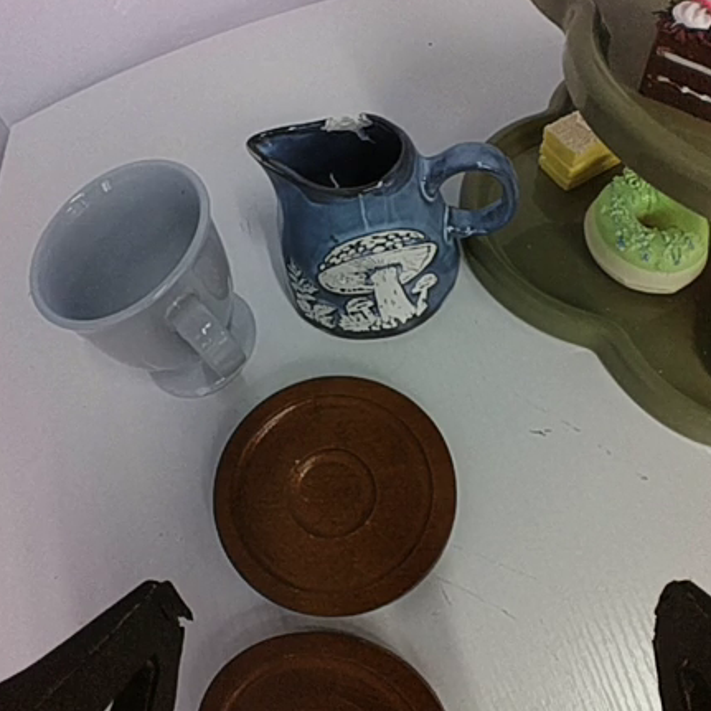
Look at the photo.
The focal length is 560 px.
(1) To push the green doughnut toward the pale blue cup, which side of the green doughnut does my hand go on, left or right, from the camera's view?
(A) right
(B) left
Solution: (A) right
(2) For the green doughnut to come late in a sideways sweep across the picture, which side should the sweep start on, right or left?
(A) right
(B) left
Solution: (B) left
(3) In image terms, which way, right or left, should the gripper shift to go from the dark blue jug over to the pale blue cup?
(A) right
(B) left
Solution: (B) left
